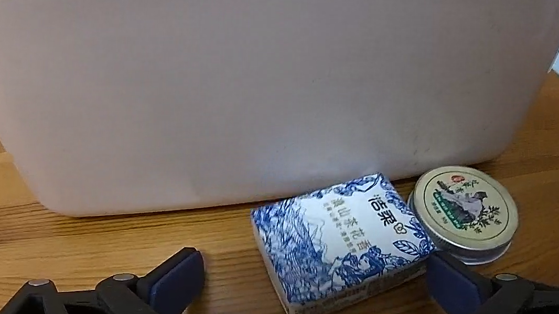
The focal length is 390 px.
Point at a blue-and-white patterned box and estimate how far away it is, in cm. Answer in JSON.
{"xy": [339, 245], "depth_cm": 14.4}
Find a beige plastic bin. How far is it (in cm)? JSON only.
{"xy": [228, 51], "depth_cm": 11.2}
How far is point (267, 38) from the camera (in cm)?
11.2
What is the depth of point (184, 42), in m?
0.106
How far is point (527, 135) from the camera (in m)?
0.247
